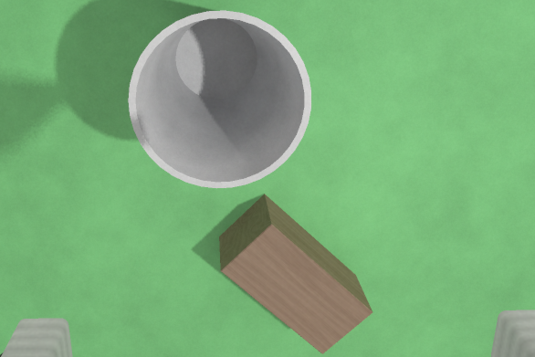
**How much approach distance remains between the fingertips and the block at (292, 275)? Use millimetres. Tell me briefly.**
The block at (292, 275): 213 mm.

**Robot, how far are your fingertips from the cup? Use millimetres. Tell me briefly.**
253 mm from the fingertips.

**How far into the scene is the point at (250, 255), counting from the camera? Use millimetres. Tell me briefly.**
Somewhere near 333 mm.

**What's the lateral misalignment of the block at (292, 275) relative to the jaws? Use millimetres. Tell me briefly.**
33 mm to the right, approximately.

